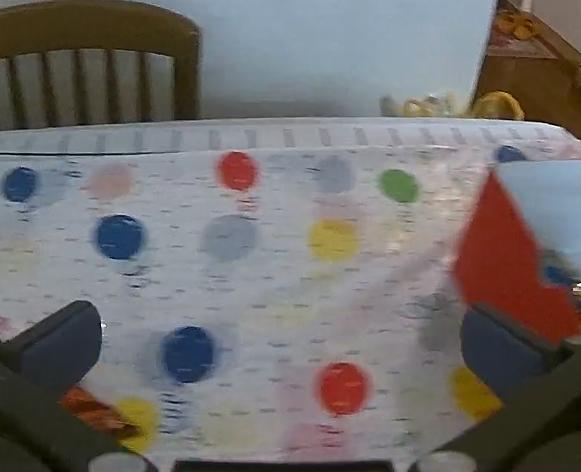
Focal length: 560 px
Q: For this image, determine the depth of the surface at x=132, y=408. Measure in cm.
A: Its depth is about 34.2 cm.
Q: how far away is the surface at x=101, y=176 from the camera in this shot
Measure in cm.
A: The camera is 49.7 cm from the surface at x=101, y=176.
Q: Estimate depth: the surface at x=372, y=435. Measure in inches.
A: About 13.4 in.
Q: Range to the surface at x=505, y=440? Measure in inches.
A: Roughly 2.7 in from the viewpoint.
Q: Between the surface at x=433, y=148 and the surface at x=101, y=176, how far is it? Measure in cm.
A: Estimated: 33.5 cm.
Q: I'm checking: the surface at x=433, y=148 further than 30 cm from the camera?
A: yes
